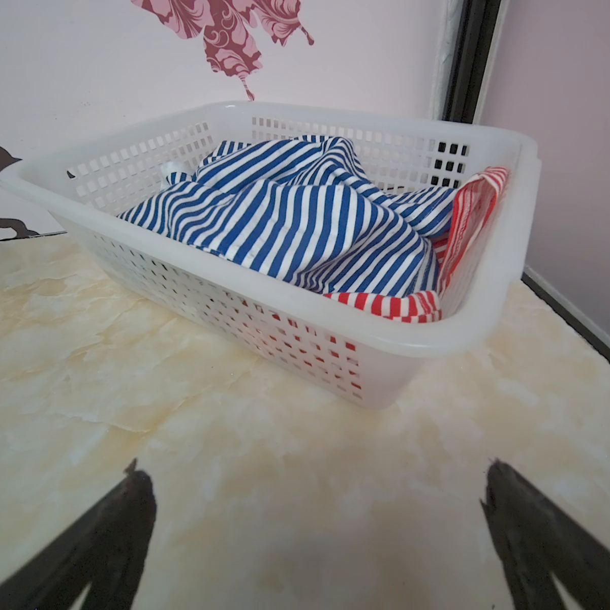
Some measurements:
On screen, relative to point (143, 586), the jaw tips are higher.
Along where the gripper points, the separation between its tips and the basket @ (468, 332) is 0.040m.
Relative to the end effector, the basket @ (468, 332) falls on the right.
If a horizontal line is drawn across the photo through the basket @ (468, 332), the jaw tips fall below it.
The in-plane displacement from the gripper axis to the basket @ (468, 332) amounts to 0.054m to the right and 0.020m up.
